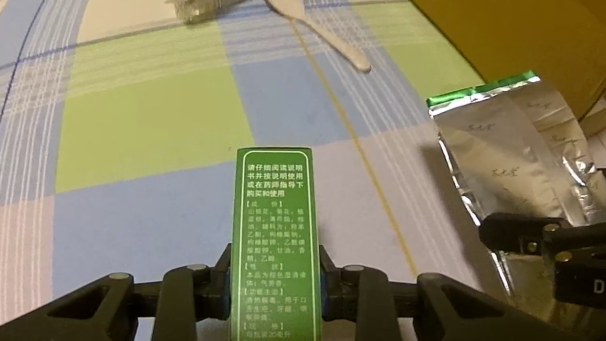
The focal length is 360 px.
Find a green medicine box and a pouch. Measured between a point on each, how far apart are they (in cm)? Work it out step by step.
Green medicine box: pixel (277, 243), depth: about 11.8 cm
Pouch: pixel (518, 158), depth: about 15.9 cm
Gap across the image: about 13.2 cm
Depth gap = 15.9 - 11.8 = 4.1 cm
Total distance = sqrt(gap across the image^2 + depth gap^2) = sqrt(13.2^2 + 4.1^2) = 13.8 cm
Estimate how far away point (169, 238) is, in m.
0.21
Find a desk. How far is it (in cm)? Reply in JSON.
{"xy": [131, 111], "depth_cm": 26.0}
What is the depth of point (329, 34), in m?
0.32
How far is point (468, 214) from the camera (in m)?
0.22
